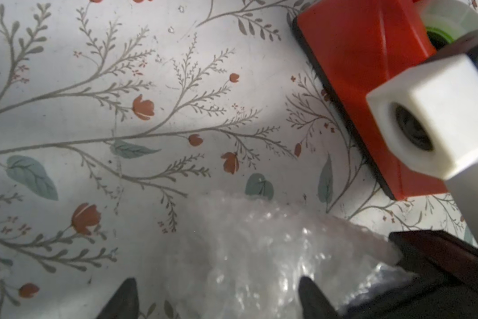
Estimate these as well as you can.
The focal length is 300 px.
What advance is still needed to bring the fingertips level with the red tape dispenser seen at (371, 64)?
0.115 m forward.
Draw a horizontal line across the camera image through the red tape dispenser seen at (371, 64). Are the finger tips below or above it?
The finger tips appear below the red tape dispenser seen at (371, 64) in the camera image.
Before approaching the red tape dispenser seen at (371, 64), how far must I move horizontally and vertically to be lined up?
About 0.095 m right and 0.035 m up.
